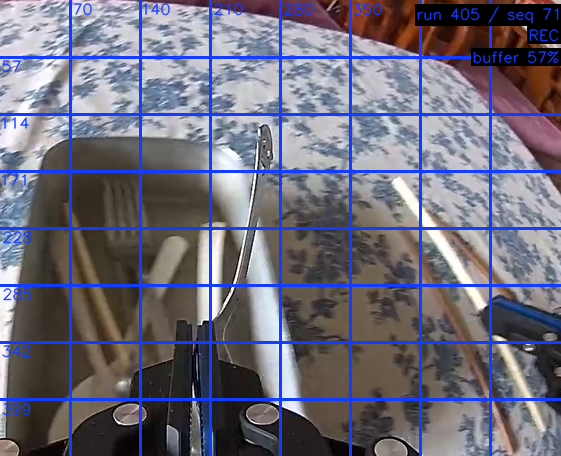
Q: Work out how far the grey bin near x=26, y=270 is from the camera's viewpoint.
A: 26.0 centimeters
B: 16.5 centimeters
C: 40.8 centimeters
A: B
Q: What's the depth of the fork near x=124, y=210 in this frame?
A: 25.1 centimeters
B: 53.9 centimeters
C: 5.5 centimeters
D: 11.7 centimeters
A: A
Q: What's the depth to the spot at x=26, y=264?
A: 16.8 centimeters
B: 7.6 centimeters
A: A
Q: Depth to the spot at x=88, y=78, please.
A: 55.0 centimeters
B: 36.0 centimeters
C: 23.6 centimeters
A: B
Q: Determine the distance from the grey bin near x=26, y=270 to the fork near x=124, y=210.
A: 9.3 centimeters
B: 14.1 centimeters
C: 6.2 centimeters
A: A
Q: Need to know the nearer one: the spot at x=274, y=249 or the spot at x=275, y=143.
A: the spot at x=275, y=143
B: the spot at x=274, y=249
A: B
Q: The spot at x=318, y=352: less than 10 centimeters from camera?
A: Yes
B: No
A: B
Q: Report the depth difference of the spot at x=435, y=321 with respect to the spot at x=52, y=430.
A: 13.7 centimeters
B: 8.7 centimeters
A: A
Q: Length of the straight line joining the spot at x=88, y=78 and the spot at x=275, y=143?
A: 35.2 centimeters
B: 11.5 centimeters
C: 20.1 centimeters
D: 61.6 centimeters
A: C
